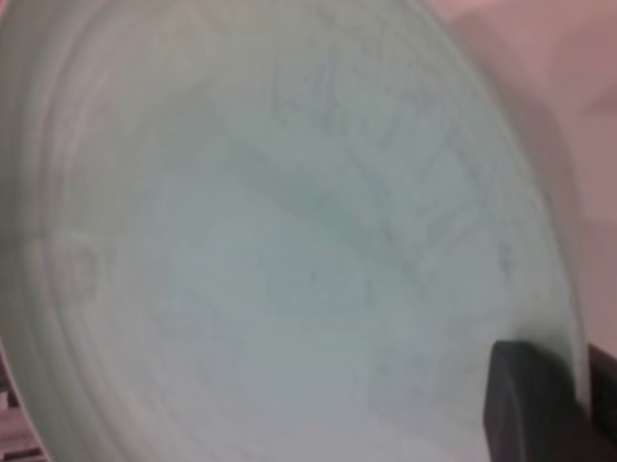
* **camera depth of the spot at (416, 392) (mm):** 148
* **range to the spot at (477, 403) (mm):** 138
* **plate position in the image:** (289, 243)
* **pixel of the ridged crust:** not found
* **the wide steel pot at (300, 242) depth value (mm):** not in this picture
